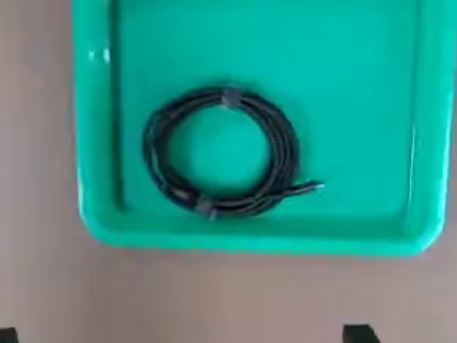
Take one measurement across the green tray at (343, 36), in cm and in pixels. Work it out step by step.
Physical span ≈ 33.5 cm
Edge pixels: (76, 103), (453, 103)
Span in the image = 453 - 76 = 377 px
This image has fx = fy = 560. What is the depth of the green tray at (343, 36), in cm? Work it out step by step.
Depth = focal length · physical span / span in the image = 560 · 33.5 / 377 = 49.8 cm
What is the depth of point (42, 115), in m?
0.539
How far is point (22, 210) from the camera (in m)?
0.557
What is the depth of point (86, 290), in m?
0.564
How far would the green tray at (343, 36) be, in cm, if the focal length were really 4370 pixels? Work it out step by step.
Depth = focal length · physical span / span in the image = 4370 · 33.5 / 377 = 388.3 cm
